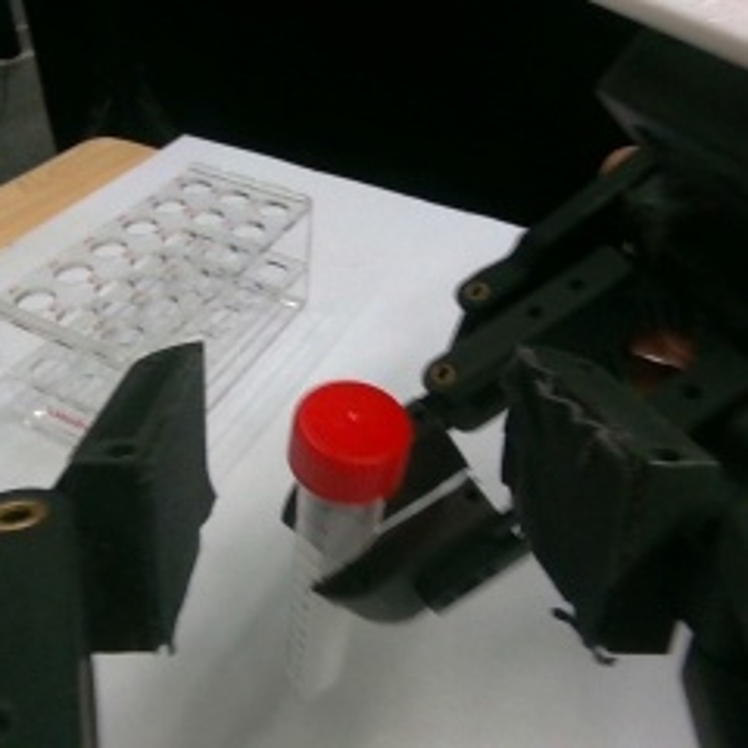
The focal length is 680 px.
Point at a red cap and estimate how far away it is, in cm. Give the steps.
Position in the image: (347, 450)
Endpoints: (340, 499), (359, 385)
Apparent size = √((359 - 340)² + (499 - 385)²) = 116 px
Actual size ≈ 2.1 cm
Distance from the camera = focal length × actual size / apparent size = 680 × 2.1 / 116 = 12.3 cm
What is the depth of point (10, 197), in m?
0.532
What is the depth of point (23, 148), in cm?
191.2
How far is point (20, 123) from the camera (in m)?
2.030
